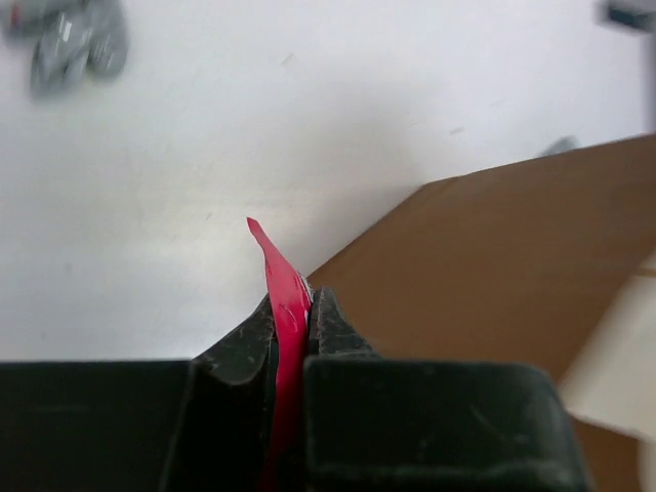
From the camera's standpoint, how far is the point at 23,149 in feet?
0.946

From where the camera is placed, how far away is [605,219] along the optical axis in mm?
196

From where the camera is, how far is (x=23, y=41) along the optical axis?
28.8 cm

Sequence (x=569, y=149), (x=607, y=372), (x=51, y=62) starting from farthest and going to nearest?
1. (x=569, y=149)
2. (x=51, y=62)
3. (x=607, y=372)

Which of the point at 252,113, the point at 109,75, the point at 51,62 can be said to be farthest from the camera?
the point at 252,113

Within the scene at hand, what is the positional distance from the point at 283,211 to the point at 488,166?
0.862 ft

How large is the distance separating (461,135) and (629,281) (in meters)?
0.337

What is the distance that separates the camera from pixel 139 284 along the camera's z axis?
320 millimetres

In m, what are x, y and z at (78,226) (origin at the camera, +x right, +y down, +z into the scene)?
(-0.184, -0.018, 0.303)

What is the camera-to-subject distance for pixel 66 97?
0.981 feet

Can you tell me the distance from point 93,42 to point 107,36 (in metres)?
0.011

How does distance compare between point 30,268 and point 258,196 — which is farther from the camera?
point 258,196

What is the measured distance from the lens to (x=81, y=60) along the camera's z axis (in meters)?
0.284

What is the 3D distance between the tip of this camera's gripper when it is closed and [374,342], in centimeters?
8.7

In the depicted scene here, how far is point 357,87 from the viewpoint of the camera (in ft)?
1.317

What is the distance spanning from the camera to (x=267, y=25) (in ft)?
1.191

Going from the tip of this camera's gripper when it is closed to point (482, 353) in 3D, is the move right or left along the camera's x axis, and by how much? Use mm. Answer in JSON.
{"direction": "right", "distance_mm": 74}

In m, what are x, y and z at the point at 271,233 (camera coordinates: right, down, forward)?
(-0.044, -0.015, 0.365)

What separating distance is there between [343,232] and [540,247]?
21.0cm

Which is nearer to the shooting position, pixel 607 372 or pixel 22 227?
pixel 607 372

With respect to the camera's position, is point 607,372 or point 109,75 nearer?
point 607,372

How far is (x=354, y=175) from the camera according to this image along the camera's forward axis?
1.312 feet

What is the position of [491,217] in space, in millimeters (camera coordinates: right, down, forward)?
(115, -22, 271)

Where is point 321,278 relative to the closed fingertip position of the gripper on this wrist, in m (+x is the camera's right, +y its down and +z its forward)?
(0.006, 0.008, 0.206)

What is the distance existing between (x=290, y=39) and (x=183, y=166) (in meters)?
0.158

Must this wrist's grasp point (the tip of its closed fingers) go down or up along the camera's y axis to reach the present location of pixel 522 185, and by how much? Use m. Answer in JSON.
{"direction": "up", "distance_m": 0.063}

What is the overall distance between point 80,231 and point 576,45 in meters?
0.639
